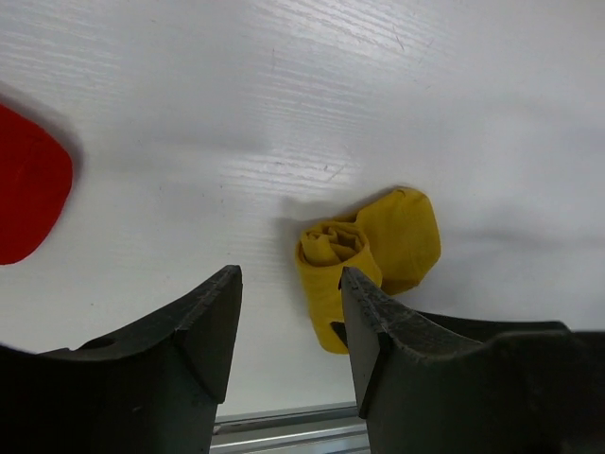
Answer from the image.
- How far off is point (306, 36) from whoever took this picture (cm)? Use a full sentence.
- The estimated depth of point (306, 36) from the camera is 17.5 cm.
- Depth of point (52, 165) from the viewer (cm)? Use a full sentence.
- Seen from the camera, point (52, 165) lies at a depth of 16.0 cm.
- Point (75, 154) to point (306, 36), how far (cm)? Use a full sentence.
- The actual distance between point (75, 154) and point (306, 36) is close to 12.2 cm.
